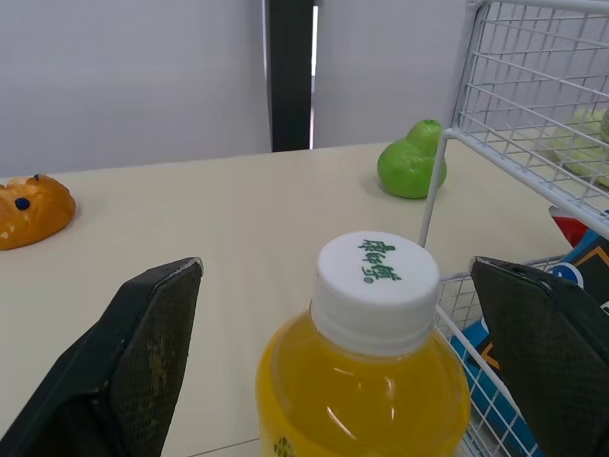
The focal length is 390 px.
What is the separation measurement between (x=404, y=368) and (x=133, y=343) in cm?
6.2

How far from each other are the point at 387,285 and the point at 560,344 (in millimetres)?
32

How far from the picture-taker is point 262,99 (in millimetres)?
648

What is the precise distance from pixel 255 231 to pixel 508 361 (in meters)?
0.309

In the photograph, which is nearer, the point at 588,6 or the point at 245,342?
the point at 588,6

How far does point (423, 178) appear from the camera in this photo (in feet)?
1.333

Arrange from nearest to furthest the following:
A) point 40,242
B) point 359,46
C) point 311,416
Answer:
1. point 311,416
2. point 40,242
3. point 359,46

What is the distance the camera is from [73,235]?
0.374m

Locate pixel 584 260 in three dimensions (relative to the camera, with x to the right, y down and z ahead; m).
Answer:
(0.135, 0.015, 0.187)

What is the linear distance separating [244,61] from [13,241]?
417 mm

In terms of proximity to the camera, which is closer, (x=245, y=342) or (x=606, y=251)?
(x=606, y=251)

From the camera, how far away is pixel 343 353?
0.304 ft

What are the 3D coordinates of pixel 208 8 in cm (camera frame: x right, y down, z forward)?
(-13.8, -31.7, 56.5)

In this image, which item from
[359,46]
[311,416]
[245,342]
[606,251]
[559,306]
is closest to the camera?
[559,306]

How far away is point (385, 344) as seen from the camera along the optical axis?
0.085 meters

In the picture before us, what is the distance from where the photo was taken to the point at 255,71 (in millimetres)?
624

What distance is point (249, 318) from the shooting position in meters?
0.285

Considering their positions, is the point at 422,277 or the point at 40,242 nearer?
the point at 422,277

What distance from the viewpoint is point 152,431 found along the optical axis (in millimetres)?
67

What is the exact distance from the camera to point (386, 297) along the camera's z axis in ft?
0.265

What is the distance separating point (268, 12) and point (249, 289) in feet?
1.402

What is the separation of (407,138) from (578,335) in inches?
14.83

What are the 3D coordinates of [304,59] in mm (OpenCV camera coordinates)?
(0, -254, 591)
